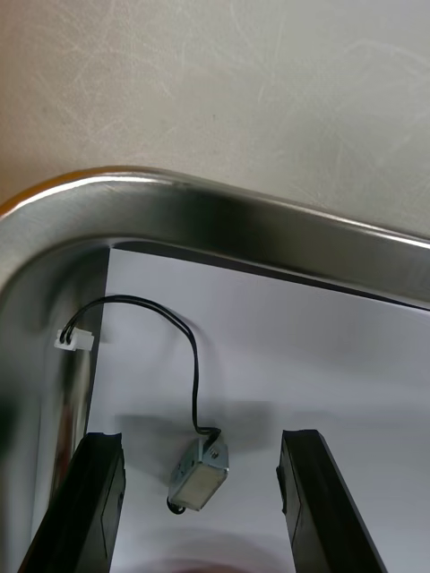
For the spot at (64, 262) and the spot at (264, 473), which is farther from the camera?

The spot at (264, 473)

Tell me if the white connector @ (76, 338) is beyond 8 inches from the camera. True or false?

False

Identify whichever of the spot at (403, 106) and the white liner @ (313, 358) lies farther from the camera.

The white liner @ (313, 358)

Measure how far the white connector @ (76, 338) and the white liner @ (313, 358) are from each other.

2.7 inches

